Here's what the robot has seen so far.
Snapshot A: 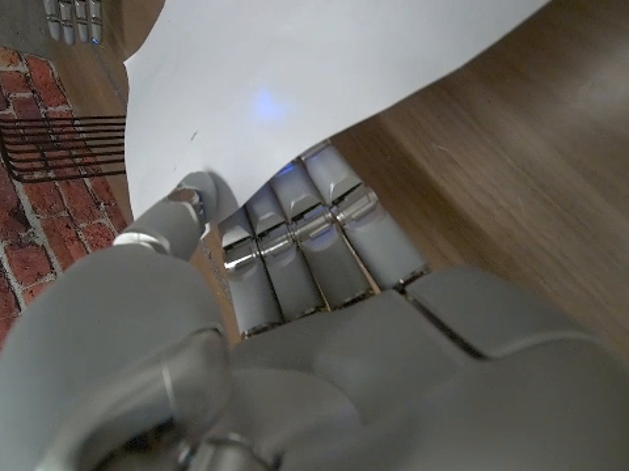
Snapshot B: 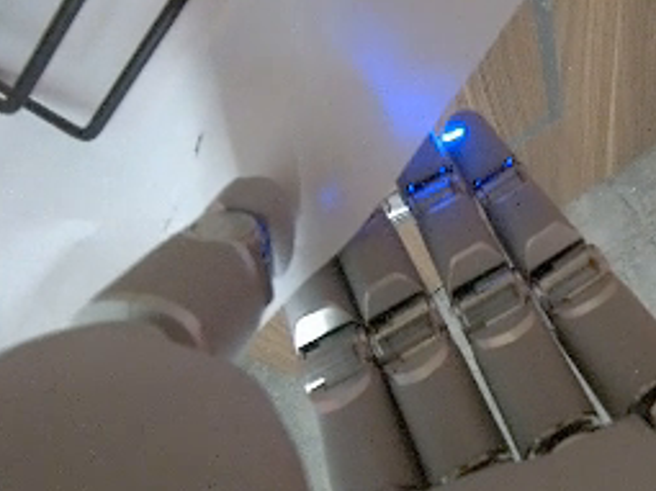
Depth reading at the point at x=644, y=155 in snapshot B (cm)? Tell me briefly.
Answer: It's roughly 77.6 centimeters from the lens.
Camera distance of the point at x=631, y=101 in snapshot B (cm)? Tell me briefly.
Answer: About 66.7 centimeters from the camera.
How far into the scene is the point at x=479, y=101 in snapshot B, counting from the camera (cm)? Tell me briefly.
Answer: 57.4 centimeters, roughly.
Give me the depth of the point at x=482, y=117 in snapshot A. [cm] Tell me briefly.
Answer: Somewhere near 18.3 centimeters.
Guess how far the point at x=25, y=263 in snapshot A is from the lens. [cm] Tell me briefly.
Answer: Roughly 47.4 centimeters.
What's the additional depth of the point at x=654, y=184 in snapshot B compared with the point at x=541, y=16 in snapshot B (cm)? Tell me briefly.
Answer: The point at x=654, y=184 in snapshot B sits 23.9 centimeters further back.
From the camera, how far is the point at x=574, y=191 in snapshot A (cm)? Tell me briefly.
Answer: It's roughly 16.8 centimeters from the lens.
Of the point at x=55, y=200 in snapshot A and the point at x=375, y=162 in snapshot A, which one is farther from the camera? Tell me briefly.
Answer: The point at x=55, y=200 in snapshot A is the more distant one.
